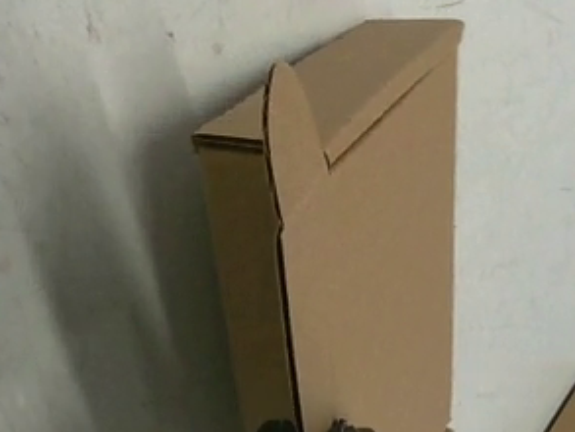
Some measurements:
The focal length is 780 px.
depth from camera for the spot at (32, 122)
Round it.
0.14 metres
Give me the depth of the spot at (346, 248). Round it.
0.15 metres
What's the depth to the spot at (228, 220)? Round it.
0.14 metres
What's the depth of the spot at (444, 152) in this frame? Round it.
0.20 metres
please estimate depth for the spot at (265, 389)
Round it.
0.15 metres
